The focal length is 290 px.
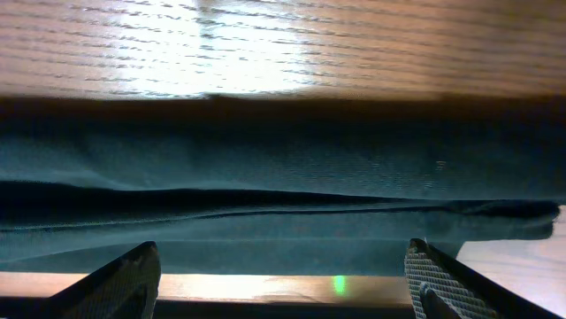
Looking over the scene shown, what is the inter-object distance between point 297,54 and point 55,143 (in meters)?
0.098

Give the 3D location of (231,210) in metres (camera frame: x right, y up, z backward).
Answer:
(-0.023, -0.024, -0.133)

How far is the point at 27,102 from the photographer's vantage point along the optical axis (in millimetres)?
110

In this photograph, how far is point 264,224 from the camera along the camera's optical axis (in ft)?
0.479

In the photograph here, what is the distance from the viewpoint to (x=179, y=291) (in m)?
0.290

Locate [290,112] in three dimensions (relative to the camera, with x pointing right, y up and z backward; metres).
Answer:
(0.004, 0.018, -0.115)

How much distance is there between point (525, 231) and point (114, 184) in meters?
0.198

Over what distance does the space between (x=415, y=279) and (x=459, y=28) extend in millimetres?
79

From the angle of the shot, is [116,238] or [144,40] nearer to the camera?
[144,40]

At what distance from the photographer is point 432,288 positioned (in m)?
0.077

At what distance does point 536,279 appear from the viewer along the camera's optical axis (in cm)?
27.3

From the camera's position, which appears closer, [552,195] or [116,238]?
[552,195]

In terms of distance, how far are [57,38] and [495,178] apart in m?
0.165

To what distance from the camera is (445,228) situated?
14.6cm

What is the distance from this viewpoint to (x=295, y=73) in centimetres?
10.2

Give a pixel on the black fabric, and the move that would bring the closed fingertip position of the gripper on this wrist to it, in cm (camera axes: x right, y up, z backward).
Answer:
(283, 177), offset (0.1, 2.7, -2.0)

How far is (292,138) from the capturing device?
112 millimetres

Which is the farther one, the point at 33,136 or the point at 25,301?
the point at 25,301
